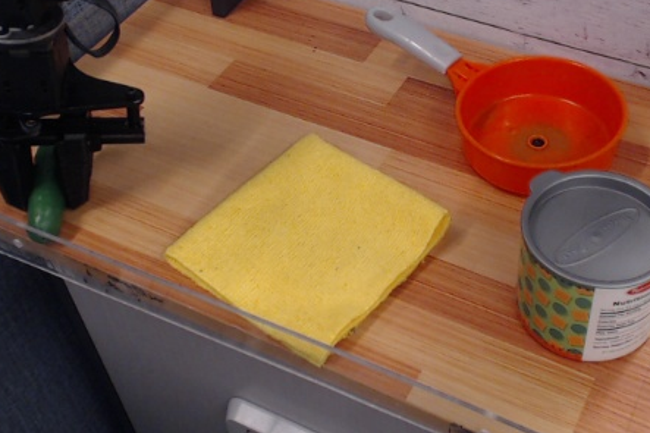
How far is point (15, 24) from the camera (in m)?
0.396
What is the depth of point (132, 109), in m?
0.448
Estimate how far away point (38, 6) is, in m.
0.391
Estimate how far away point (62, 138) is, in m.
0.442
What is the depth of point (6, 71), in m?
0.411
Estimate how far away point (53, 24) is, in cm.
40.5
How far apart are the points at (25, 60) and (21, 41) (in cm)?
1.8
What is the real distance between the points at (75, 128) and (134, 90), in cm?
3.4
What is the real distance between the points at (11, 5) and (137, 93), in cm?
7.7
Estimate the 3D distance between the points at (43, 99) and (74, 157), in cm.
3.6
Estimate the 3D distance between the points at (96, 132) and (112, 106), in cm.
2.1
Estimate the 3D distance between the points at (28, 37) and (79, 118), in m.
0.059
